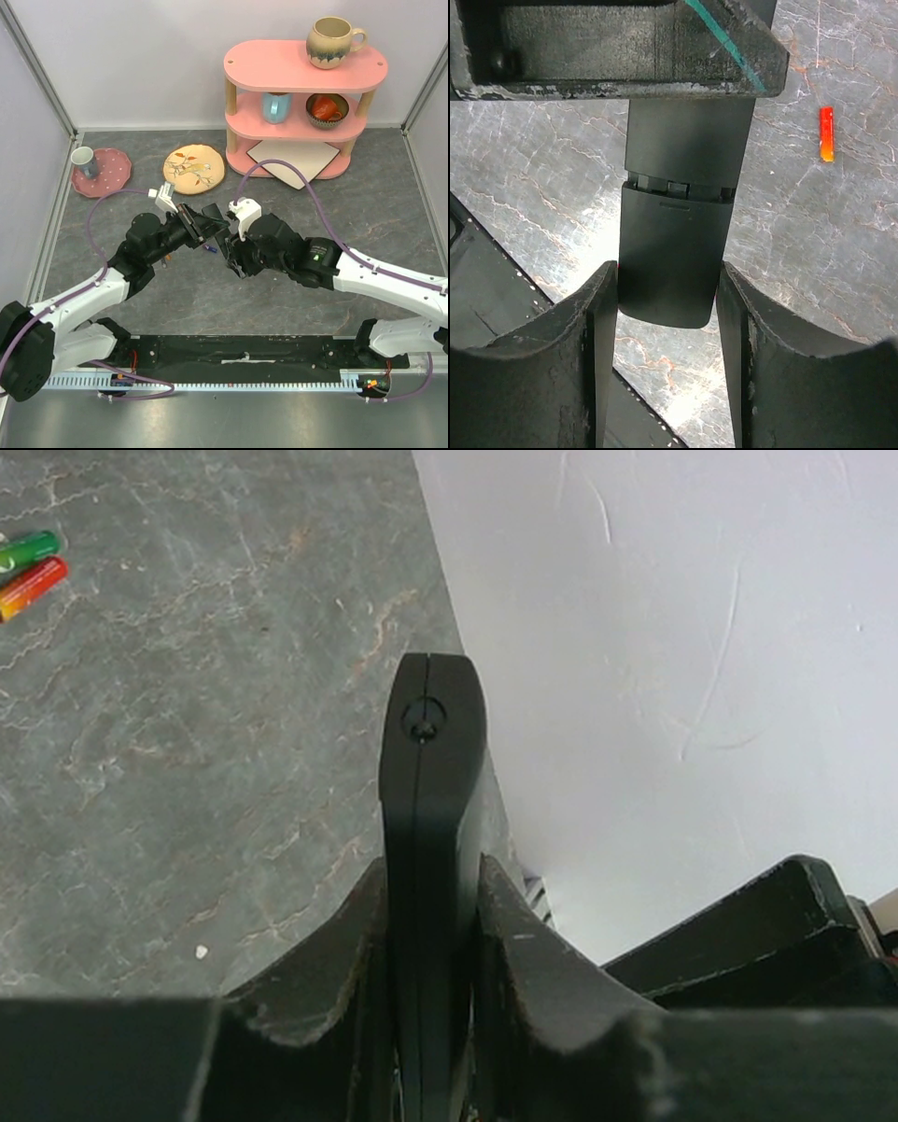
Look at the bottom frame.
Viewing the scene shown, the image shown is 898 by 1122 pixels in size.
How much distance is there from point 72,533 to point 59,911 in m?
0.172

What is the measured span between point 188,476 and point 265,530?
0.067 m

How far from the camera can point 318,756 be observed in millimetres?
474

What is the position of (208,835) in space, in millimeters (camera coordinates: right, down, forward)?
(-124, 26, 371)

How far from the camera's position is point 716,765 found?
2.406 ft

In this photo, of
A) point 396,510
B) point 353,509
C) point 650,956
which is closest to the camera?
point 650,956

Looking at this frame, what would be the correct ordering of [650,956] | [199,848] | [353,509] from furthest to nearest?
[353,509], [199,848], [650,956]

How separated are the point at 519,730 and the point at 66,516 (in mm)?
527

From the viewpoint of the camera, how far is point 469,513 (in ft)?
2.448

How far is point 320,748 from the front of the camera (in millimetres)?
478

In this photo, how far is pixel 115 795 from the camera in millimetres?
322

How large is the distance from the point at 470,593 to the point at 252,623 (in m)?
0.374

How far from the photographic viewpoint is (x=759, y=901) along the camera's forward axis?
0.182m

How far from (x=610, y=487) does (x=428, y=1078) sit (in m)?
0.690

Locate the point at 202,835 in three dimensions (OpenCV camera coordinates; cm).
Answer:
(-12.6, 2.5, 36.6)

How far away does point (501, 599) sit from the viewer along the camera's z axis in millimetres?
757

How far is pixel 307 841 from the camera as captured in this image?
0.447 metres

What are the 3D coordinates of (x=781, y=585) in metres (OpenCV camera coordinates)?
(0.314, -0.191, 0.674)

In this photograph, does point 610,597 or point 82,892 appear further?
point 610,597

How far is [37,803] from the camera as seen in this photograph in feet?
0.943

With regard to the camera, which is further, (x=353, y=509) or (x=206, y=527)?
(x=353, y=509)

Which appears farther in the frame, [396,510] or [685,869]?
[685,869]

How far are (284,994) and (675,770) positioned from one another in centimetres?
71.4
